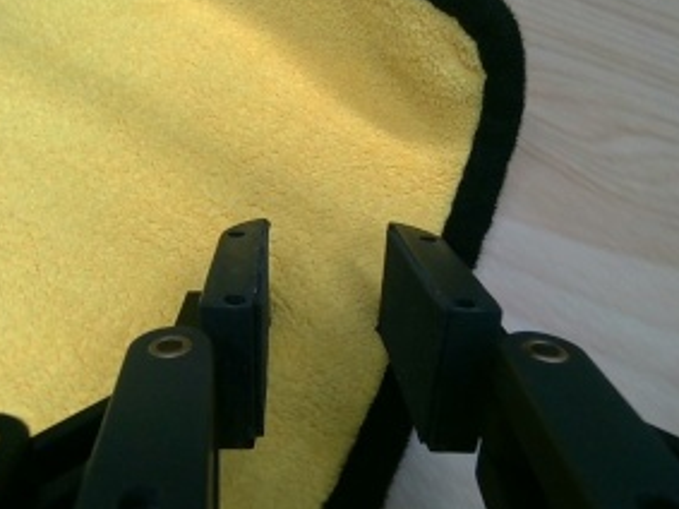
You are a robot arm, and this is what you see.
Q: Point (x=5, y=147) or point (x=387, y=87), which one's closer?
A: Point (x=5, y=147)
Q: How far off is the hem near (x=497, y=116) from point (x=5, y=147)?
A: About 12.5 centimetres
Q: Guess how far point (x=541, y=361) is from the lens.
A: About 7.0 centimetres
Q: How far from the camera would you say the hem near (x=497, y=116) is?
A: About 14.2 centimetres
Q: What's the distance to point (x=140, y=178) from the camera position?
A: About 12.0 centimetres
